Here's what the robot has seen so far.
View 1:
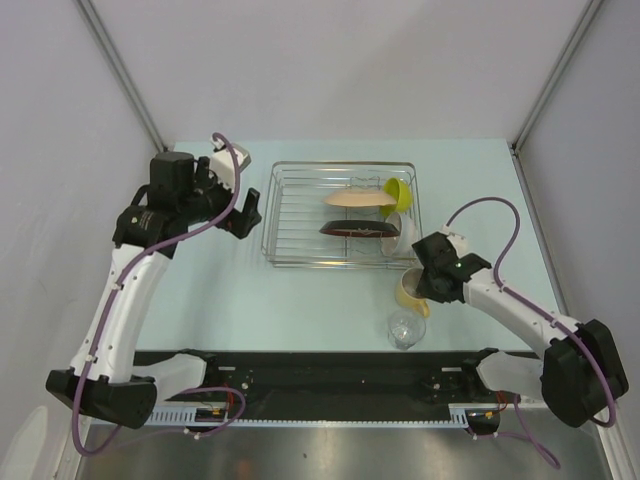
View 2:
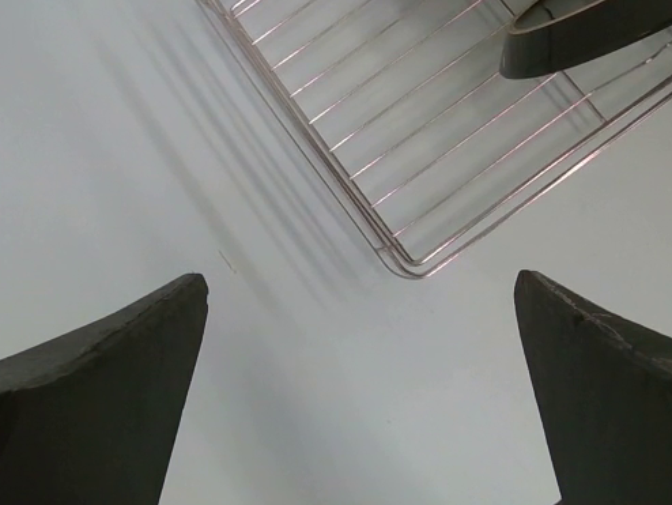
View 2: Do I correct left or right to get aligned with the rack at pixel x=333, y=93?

left

